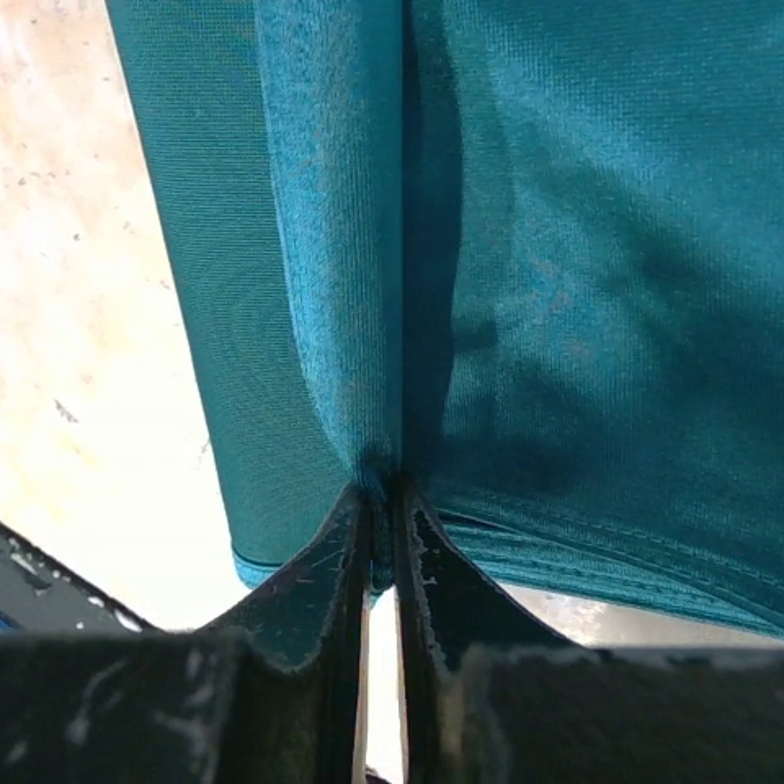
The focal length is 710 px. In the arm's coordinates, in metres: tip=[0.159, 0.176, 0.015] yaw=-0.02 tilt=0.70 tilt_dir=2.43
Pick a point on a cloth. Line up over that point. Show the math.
Cloth: at (694, 278)
Where the gripper would land: (408, 476)
Error right in the image: about 0.052 m
Error up in the image: about 0.053 m
Image right, in the arm's axes = (cos(yaw), sin(yaw)) = (cos(-0.02), sin(-0.02)) = (1.000, -0.020)
Image up, in the arm's axes = (-sin(yaw), cos(yaw)) = (0.020, 1.000)
Move = error right * image right + error up * image up = 0.052 * (1.000, -0.020) + 0.053 * (0.020, 1.000) = (0.053, 0.052) m
Target = tip + move = (0.159, 0.176) + (0.053, 0.052) = (0.212, 0.228) m
Distance to move = sqrt(0.053^2 + 0.052^2) = 0.074 m
Lined up before the move (within 0.02 m)? 0.074 >= 0.02, so no
